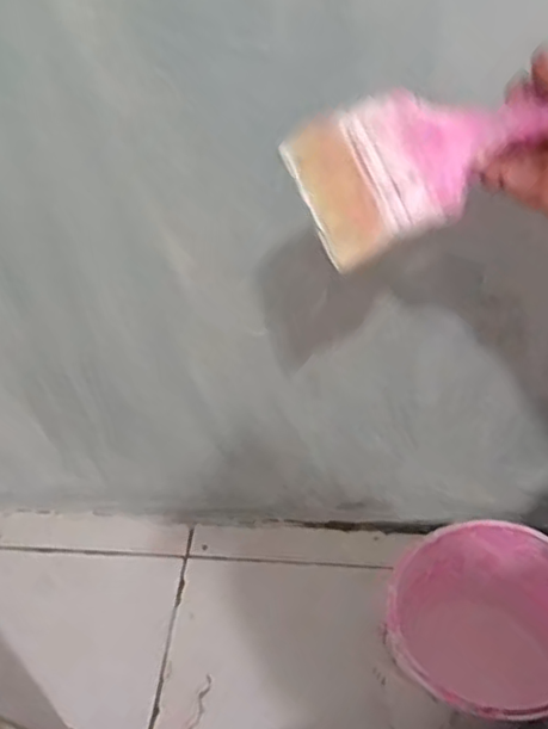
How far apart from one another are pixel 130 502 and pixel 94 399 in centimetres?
17.9

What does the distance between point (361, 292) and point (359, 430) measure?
17.9cm

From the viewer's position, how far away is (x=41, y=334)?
727 millimetres

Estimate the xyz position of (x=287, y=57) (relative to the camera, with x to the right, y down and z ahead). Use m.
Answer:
(0.009, -0.192, 0.502)

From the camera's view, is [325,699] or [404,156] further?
[325,699]

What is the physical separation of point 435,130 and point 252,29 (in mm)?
165

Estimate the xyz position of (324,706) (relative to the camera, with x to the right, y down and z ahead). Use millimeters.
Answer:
(52, 354, 736)

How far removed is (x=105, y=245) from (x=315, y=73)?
0.233 m

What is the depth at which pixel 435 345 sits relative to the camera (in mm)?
665

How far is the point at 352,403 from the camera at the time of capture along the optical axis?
73.6 cm

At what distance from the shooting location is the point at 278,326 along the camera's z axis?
0.681m

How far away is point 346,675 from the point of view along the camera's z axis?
2.480 ft

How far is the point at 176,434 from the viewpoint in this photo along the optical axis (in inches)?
31.42

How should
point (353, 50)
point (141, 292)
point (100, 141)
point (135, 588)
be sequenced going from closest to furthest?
point (353, 50), point (100, 141), point (141, 292), point (135, 588)

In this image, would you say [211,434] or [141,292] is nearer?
[141,292]

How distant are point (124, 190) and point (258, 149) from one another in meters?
0.117

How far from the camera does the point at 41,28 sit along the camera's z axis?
52.3cm

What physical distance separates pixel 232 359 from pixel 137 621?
0.336 m

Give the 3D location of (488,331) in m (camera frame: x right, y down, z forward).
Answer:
(0.185, -0.028, 0.643)

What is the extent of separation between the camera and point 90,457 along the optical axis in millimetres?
846

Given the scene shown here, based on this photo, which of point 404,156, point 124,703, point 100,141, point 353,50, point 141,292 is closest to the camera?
point 404,156

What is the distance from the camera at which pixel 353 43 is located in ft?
1.593
